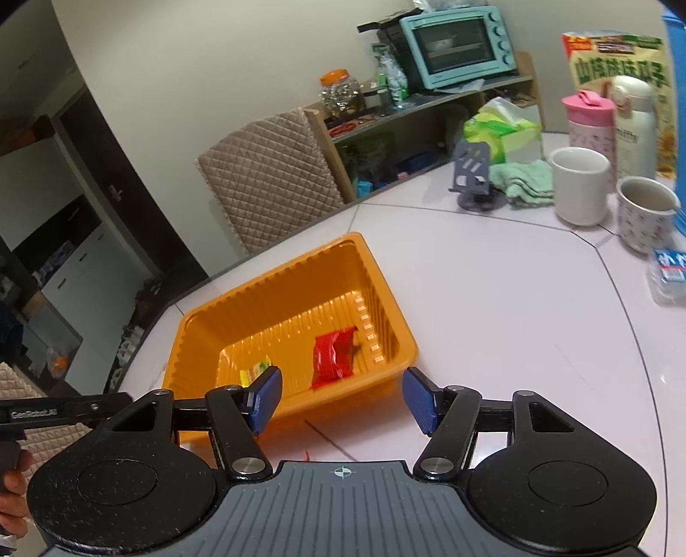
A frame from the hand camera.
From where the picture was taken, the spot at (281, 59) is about 1018 mm away.
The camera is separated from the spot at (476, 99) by 934 mm.
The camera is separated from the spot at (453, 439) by 66 mm.
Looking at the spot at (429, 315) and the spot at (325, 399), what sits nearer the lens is the spot at (325, 399).
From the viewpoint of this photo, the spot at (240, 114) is 1117 mm away.
